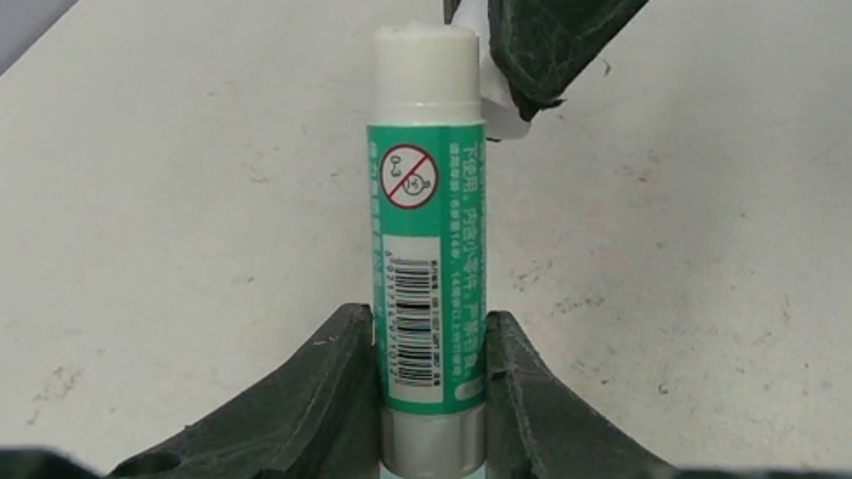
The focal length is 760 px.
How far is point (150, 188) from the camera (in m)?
0.50
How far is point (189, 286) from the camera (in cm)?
45.4
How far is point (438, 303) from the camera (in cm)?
11.8
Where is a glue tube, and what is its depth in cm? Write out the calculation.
Location: (427, 134)
Edge pixels: (373, 253), (485, 253)
Apparent size = 485 - 373 = 112 px
Physical size ~ 1.7 cm
Distance = focal length * physical size / apparent size = 760 * 1.7 / 112 = 11.5 cm
